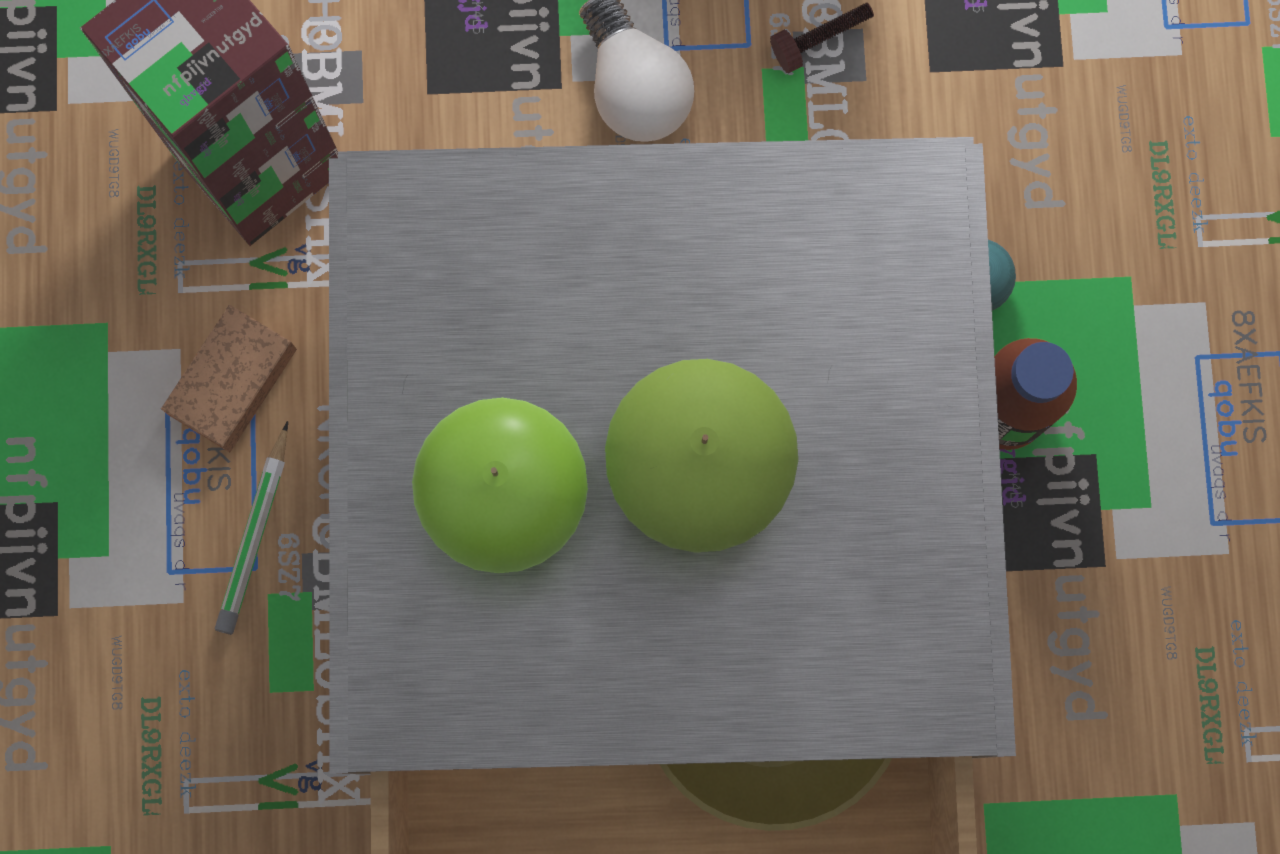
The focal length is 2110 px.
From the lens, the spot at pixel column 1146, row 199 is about 1.23 m away.
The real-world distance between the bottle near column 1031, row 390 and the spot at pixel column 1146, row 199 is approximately 0.20 m.
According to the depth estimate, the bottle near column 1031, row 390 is 1.09 m from the camera.
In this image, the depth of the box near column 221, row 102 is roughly 1.02 m.
